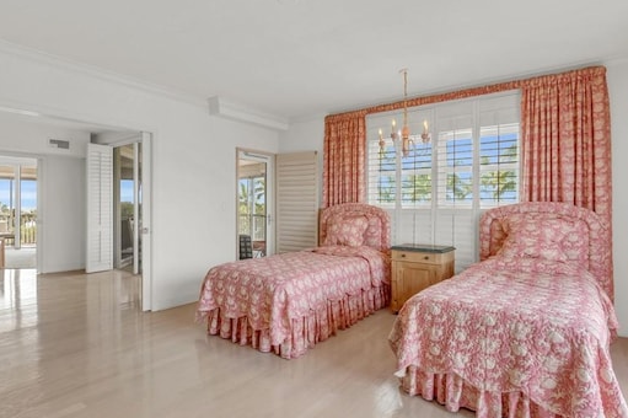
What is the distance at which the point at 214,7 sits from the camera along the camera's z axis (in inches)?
102

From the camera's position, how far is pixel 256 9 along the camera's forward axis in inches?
102

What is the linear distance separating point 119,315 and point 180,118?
8.30 ft

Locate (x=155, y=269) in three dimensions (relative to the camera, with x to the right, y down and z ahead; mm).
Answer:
(-1945, 746, 4410)

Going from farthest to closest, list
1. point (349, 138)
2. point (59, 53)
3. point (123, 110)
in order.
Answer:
point (349, 138) > point (123, 110) > point (59, 53)

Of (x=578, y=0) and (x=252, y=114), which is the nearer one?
(x=578, y=0)

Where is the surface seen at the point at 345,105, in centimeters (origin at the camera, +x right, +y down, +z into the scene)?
(46, -149, 516)

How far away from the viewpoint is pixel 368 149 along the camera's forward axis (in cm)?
517

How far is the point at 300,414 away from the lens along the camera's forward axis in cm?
222

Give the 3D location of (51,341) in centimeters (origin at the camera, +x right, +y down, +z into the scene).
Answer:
(-248, 125, 339)

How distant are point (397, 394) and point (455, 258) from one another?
2306 millimetres

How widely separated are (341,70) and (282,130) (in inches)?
97.3

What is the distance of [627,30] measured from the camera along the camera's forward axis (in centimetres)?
294

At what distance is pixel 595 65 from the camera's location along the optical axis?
3.56 meters

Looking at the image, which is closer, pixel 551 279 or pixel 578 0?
pixel 578 0

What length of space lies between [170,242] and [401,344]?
3.29 m

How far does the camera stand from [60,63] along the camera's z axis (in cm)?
349

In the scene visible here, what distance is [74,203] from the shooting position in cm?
710

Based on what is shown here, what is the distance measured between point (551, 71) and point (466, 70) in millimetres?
877

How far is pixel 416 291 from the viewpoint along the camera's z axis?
4.10m

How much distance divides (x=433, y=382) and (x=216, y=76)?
3.63 meters

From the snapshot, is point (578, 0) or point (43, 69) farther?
point (43, 69)

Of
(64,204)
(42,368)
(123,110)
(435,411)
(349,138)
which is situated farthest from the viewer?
(64,204)
